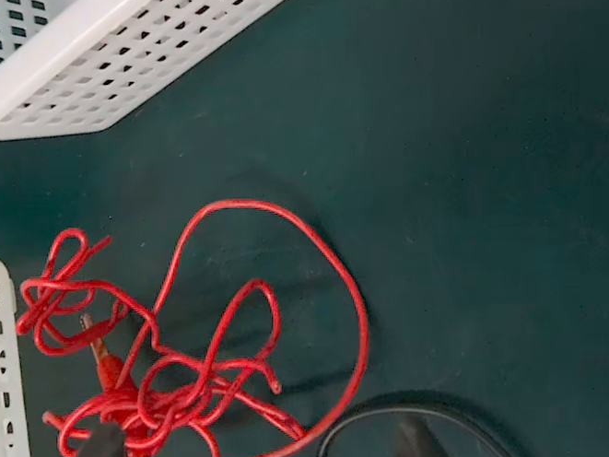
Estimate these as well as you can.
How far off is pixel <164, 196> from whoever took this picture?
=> approx. 28.6 cm
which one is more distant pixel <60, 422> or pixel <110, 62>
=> pixel <60, 422>
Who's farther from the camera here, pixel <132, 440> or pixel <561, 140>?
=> pixel <132, 440>
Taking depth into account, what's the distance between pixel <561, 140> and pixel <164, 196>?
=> approx. 16.8 cm
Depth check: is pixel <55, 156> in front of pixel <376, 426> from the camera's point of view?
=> no
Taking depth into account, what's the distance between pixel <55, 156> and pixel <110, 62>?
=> approx. 11.4 cm
